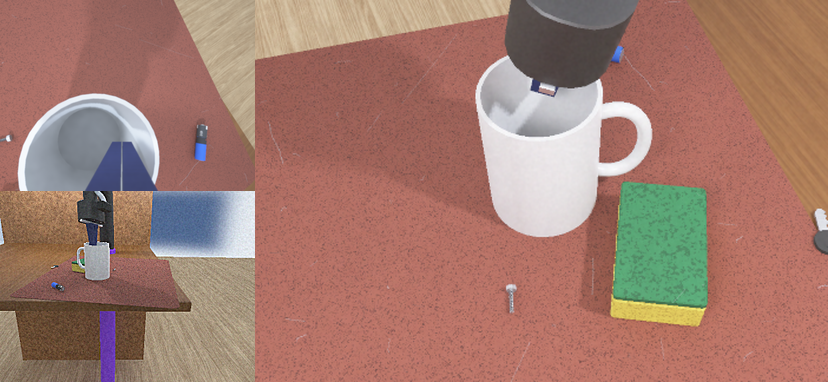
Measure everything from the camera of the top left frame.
Would the point at <93, 71> be more than 100mm from the camera in this shot?

Yes

I'd like the distance from the camera to the point at <171, 88>. Give it in mm.

241

Give the depth of the mug at <83, 142> relative to the camera. Give it in mm.

194

Hey, which is nearer the camera, the bolt at <7, 138> or the battery at <201, 142>?

bolt

Could you tell me how far apart the point at <84, 155> and the mug at <83, 142> really are, in mm?

15

dist the bolt at <7, 138> to the battery at <201, 142>, in mm?

246

How far from the point at <214, 128> is the point at <93, 71>, in mm?

208

